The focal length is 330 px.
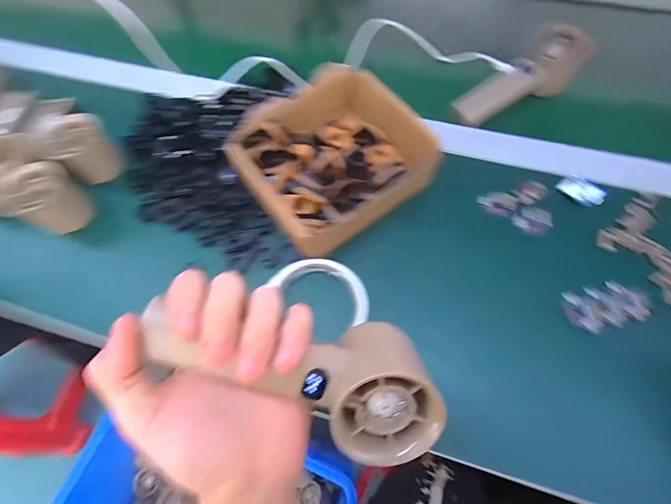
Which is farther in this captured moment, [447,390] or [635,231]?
[447,390]

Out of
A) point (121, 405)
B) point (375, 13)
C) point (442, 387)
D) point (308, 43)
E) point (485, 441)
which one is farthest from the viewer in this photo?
point (308, 43)

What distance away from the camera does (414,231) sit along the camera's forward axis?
0.466 metres

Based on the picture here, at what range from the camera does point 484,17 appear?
804 millimetres

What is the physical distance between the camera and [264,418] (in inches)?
7.00

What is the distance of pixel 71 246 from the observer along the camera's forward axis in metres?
0.374

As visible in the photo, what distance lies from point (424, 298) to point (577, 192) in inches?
8.81

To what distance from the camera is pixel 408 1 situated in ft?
3.175

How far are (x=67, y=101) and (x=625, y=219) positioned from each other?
0.648m

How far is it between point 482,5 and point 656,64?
0.386m

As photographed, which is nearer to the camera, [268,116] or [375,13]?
[268,116]

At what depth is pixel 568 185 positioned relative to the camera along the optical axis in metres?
0.347

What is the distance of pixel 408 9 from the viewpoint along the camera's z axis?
3.223 ft

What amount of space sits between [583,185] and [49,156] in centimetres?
54.5

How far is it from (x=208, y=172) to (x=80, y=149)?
131mm

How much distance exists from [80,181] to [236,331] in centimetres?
31.9

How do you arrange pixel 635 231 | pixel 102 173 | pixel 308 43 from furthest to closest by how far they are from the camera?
pixel 308 43 > pixel 102 173 > pixel 635 231

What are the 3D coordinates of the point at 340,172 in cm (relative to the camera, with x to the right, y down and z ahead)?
(0.5, -8.3, 34.6)

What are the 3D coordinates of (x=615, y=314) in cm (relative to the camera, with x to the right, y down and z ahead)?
(25.0, 5.5, 29.6)

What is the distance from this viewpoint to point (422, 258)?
0.471 m

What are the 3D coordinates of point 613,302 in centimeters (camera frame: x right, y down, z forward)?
(25.0, 4.6, 29.8)

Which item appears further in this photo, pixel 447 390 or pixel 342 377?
pixel 447 390

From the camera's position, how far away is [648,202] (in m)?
0.338
